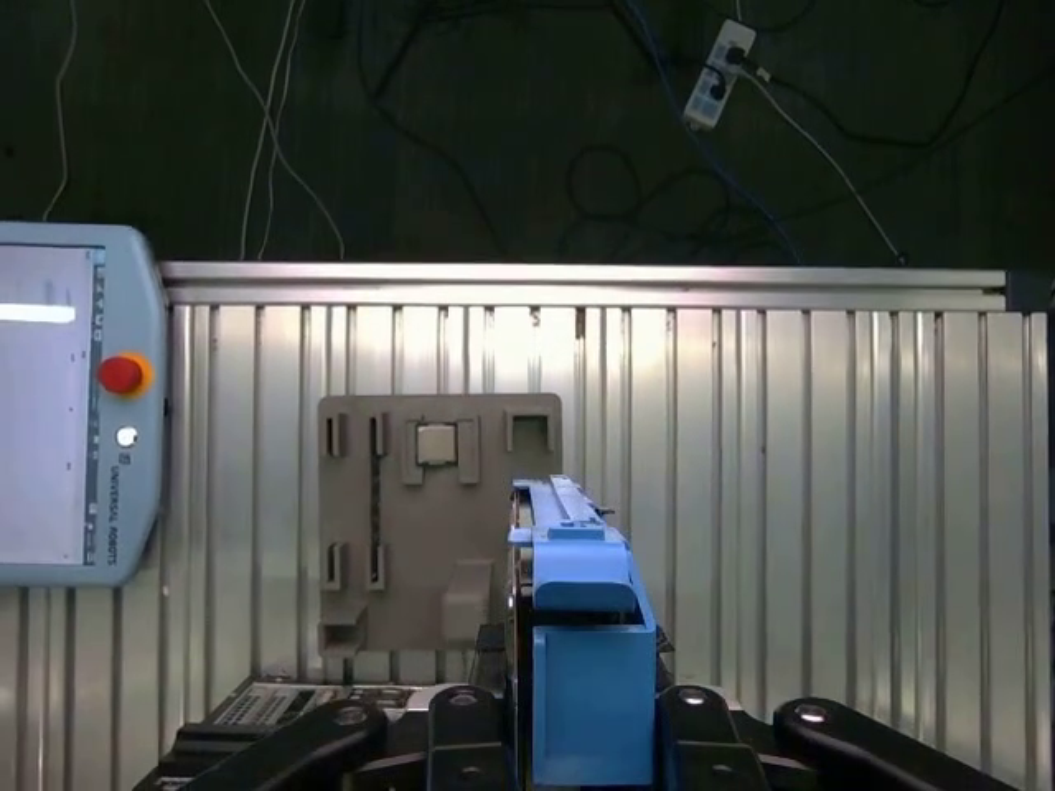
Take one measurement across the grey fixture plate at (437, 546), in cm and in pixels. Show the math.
Physical size: about 21.7 cm
Opposite edges: (439, 396), (439, 650)
Size in the image = 650 - 396 = 254 px
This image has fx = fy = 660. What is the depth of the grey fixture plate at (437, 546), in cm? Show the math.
Depth = focal length * physical size / size in the image = 660 * 21.7 / 254 = 56.4 cm
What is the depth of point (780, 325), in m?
0.578
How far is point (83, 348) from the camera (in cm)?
53.3
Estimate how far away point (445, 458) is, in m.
0.551
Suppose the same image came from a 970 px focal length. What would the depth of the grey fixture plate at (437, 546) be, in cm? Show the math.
Depth = focal length * physical size / size in the image = 970 * 21.7 / 254 = 82.9 cm
